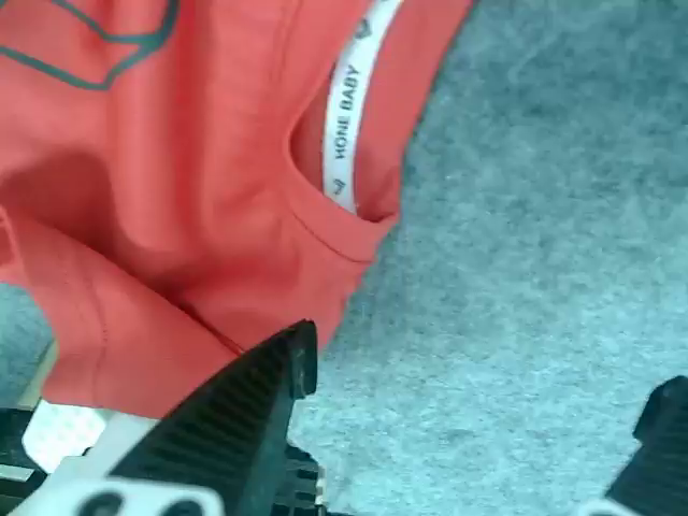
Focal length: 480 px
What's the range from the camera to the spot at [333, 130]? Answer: approximately 152mm
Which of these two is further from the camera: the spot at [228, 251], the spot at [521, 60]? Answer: the spot at [228, 251]
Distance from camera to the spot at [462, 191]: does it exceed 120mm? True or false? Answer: true
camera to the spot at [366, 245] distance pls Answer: approximately 166mm
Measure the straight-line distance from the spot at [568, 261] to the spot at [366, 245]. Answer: approximately 70mm
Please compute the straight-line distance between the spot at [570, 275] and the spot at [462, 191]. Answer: approximately 50mm
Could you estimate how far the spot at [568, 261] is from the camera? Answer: approximately 167mm
